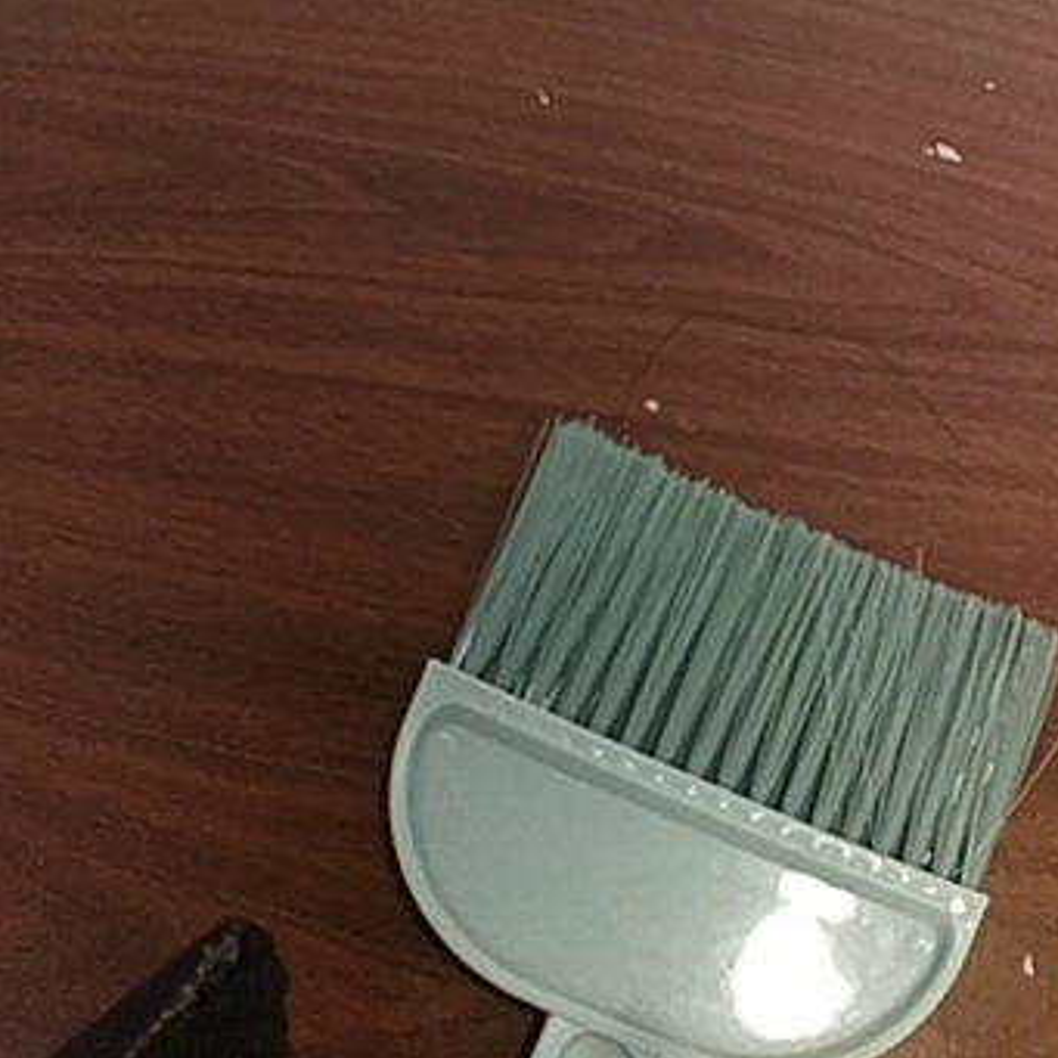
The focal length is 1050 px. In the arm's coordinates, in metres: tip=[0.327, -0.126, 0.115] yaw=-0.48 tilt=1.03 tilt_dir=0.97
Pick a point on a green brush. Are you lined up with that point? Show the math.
Green brush: pixel (705, 761)
Spot straight below the gripper: (583, 1025)
Gap right in the image: about 0.022 m
Gap up in the image: about 0.052 m
Image right, in the arm's axes = (cos(yaw), sin(yaw)) = (cos(-0.48), sin(-0.48)) = (0.887, -0.462)
Image up, in the arm's axes = (-sin(yaw), cos(yaw)) = (0.462, 0.887)
Move = gap right * image right + gap up * image up = 0.022 * (0.887, -0.462) + 0.052 * (0.462, 0.887) = (0.044, 0.036) m
New position = tip + move = (0.327, -0.126) + (0.044, 0.036) = (0.371, -0.090) m
Length of the move = sqrt(0.044^2 + 0.036^2) = 0.057 m
Lined up (within 0.02 m)? 0.057 >= 0.02, so no
